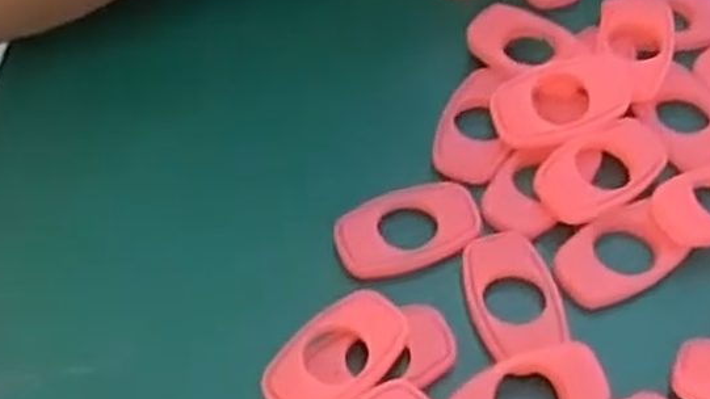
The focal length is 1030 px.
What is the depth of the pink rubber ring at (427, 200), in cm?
23.0
